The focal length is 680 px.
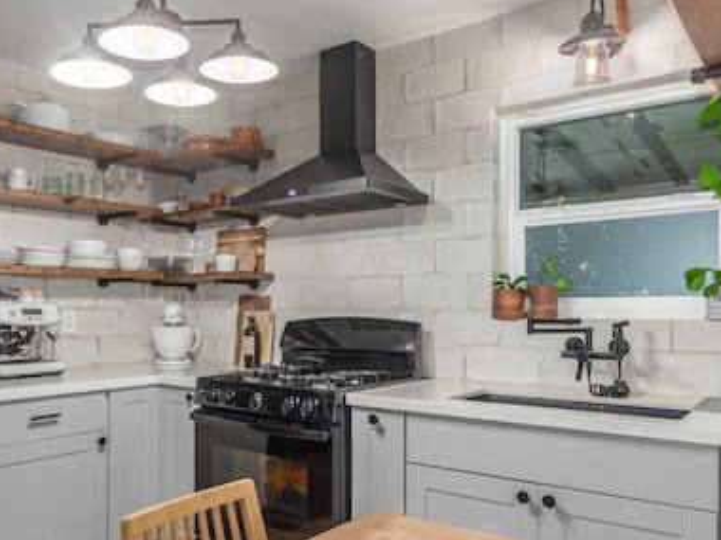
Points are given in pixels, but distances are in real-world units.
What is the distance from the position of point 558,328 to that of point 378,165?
1.02 meters

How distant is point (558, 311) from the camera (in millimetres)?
2914

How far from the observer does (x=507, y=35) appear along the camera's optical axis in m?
3.03

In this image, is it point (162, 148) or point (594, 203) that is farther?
point (162, 148)

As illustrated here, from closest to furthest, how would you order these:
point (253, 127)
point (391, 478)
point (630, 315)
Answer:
1. point (391, 478)
2. point (630, 315)
3. point (253, 127)

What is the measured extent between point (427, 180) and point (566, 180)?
1.92 feet

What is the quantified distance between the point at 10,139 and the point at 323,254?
1.62m

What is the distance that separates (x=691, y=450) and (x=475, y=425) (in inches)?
24.2

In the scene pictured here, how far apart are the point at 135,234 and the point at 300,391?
1.79m

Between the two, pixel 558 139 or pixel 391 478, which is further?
pixel 558 139

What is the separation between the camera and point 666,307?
277 cm

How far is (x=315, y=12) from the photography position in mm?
2944

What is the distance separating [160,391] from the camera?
10.2ft

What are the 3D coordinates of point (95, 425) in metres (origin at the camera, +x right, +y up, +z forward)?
(-1.14, -0.67, 2.80)

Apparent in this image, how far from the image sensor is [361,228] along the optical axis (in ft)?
11.1

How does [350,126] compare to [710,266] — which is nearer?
[710,266]

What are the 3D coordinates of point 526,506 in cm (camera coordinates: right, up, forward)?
(51, -74, 214)

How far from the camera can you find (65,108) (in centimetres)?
321

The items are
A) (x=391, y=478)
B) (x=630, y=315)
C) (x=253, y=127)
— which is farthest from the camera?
(x=253, y=127)

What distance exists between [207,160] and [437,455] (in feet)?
6.84

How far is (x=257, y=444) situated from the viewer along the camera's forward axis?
2.62 m

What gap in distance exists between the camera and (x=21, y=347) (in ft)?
9.58

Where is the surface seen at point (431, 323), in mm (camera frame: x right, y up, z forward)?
(313, -244, 3136)
